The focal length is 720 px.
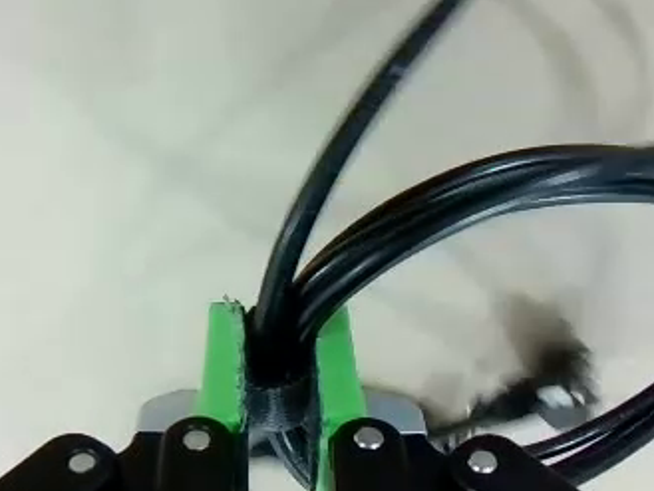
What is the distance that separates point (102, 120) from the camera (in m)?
0.213

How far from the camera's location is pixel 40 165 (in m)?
0.220

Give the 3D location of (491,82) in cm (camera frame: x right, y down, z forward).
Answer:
(5.1, -4.8, 21.4)

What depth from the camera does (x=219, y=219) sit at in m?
0.234

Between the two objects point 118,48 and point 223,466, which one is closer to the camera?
point 223,466

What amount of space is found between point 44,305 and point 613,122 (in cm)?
20.7

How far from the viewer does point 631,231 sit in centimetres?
24.7

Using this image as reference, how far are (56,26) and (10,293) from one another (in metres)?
0.103

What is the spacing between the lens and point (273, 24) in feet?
0.656

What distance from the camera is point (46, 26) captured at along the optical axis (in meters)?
0.195

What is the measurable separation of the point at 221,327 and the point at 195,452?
0.129 feet

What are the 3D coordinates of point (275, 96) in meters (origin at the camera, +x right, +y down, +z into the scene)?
(-0.015, -0.044, 0.212)

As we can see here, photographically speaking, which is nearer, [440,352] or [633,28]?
[633,28]

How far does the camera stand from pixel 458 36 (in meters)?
0.205

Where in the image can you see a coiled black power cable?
(571, 173)

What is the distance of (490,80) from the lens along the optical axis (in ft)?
0.699

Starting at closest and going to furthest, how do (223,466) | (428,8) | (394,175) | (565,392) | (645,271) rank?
(223,466) < (428,8) < (394,175) < (645,271) < (565,392)

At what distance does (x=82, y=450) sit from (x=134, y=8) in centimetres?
13.5
